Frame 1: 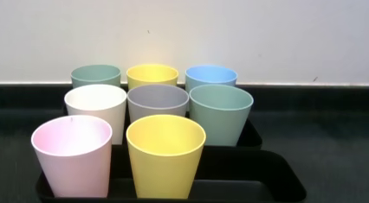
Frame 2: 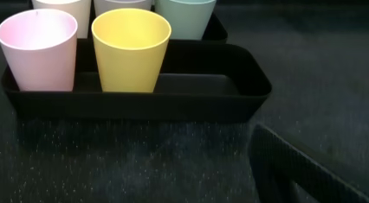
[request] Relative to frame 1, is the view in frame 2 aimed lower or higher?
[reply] lower
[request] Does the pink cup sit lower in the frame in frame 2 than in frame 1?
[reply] no
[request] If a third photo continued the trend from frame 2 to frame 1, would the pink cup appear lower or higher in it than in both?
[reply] lower
